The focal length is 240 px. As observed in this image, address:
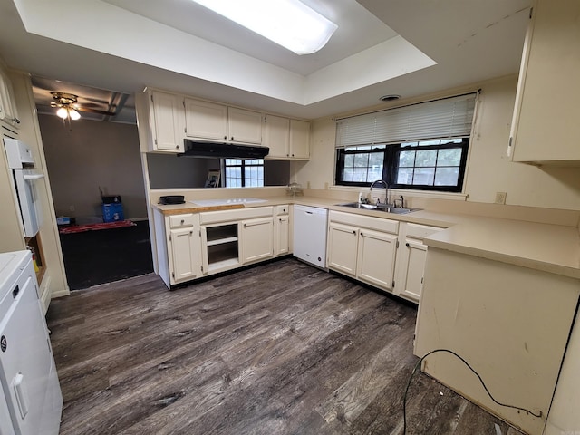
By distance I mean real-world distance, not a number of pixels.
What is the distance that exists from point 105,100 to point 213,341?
4.36m

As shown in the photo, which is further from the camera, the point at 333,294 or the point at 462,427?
the point at 333,294

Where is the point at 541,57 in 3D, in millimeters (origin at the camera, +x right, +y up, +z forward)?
(1251, 795, 1200)

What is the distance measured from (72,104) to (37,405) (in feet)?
14.7

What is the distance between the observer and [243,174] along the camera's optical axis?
18.1 feet

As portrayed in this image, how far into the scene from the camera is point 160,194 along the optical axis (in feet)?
9.27

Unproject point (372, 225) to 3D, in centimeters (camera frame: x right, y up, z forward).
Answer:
(83, -8, 243)

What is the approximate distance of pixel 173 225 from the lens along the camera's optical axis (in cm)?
241

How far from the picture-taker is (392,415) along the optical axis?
4.20 feet

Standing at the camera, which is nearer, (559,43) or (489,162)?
(559,43)

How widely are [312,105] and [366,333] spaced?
2505 millimetres

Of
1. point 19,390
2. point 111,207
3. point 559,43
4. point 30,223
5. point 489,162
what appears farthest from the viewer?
point 111,207

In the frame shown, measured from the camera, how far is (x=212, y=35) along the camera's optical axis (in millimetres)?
2049

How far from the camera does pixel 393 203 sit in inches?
111

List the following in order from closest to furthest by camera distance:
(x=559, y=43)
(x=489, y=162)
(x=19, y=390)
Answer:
1. (x=19, y=390)
2. (x=559, y=43)
3. (x=489, y=162)

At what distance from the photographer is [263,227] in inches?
122

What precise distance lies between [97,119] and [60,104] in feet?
6.88

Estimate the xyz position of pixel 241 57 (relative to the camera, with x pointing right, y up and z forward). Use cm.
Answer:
(-47, 156, 235)

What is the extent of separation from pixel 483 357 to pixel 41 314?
227 centimetres

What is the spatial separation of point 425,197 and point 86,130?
22.0ft

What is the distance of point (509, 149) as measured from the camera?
4.54ft

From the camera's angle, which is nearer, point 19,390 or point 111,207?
point 19,390

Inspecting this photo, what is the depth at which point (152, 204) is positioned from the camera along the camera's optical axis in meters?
2.74
